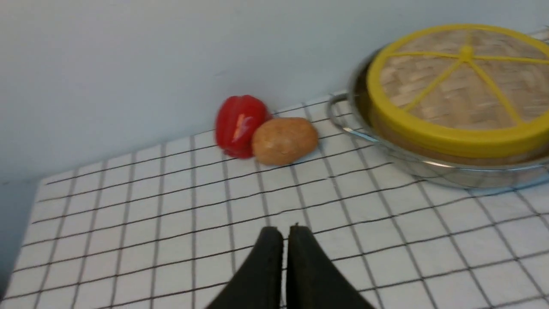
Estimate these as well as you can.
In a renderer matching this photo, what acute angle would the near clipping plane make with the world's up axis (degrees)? 44
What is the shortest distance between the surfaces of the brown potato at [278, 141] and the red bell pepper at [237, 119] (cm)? 1.2
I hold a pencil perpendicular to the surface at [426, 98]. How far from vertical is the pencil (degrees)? 11
